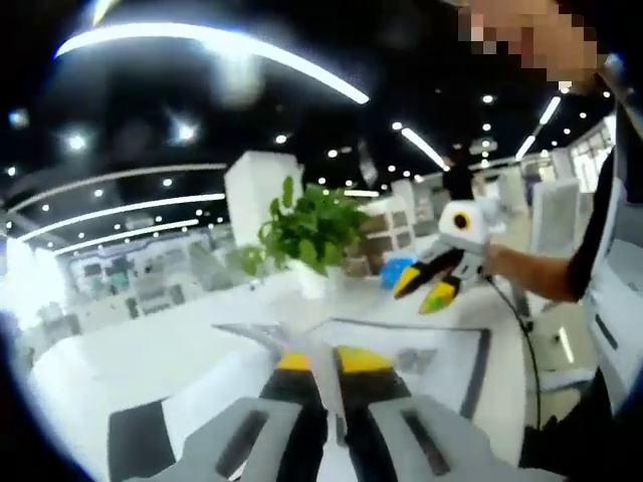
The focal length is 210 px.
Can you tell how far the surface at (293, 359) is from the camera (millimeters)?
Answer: 95mm
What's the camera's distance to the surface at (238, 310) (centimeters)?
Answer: 53.7cm
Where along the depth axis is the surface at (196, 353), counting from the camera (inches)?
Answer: 11.3in
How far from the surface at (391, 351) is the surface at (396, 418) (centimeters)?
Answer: 20.2cm
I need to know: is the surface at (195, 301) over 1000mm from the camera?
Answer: No
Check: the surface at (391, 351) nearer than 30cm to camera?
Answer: Yes
